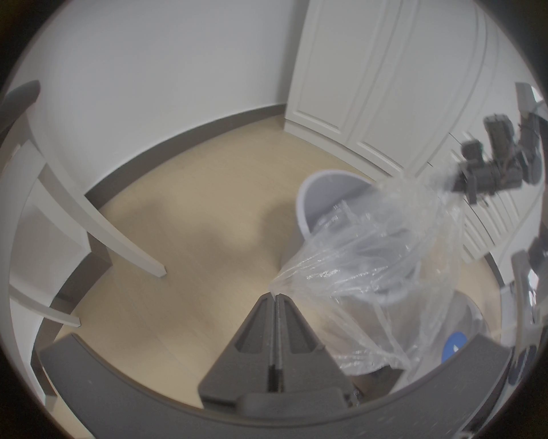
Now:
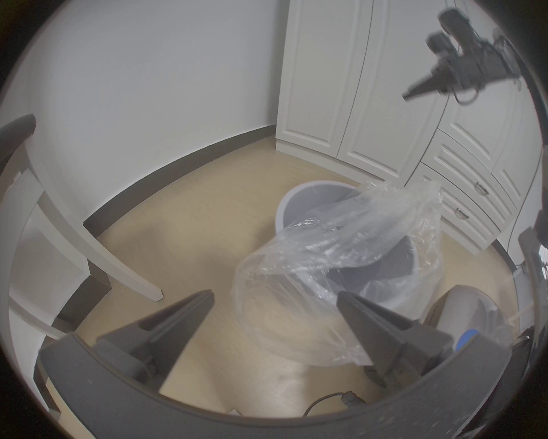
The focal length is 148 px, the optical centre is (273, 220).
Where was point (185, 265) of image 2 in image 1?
[190, 242]
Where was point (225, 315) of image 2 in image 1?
[230, 294]
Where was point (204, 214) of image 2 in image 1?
[209, 191]
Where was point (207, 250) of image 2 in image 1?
[213, 228]
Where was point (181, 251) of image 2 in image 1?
[185, 228]
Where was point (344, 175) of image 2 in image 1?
[350, 164]
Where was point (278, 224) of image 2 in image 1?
[300, 210]
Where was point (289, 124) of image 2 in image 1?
[300, 106]
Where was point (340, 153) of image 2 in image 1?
[349, 142]
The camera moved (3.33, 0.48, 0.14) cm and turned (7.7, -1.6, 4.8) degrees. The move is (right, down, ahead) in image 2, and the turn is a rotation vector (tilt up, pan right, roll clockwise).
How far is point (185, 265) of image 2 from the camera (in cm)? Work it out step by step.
Same point in image 1: (190, 242)
Lens distortion: too large to triangulate
Depth: about 37.4 cm
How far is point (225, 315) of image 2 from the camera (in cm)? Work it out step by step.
Same point in image 1: (230, 294)
Lens distortion: too large to triangulate
Depth: about 30.2 cm
